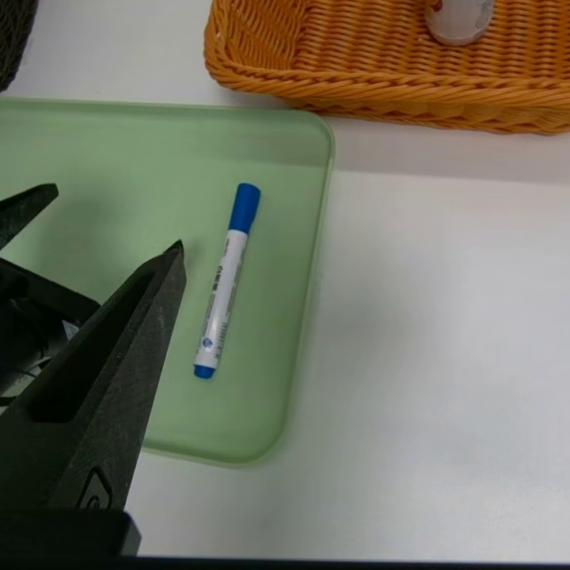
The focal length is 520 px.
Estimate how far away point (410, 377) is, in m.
0.35
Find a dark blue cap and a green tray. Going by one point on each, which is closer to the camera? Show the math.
Dark blue cap: pixel (247, 196), depth ~ 38.4 cm
Green tray: pixel (149, 163), depth ~ 42.4 cm
Compare the depths: 38.4 < 42.4
Answer: dark blue cap
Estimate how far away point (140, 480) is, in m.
0.35
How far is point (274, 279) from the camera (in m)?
0.38
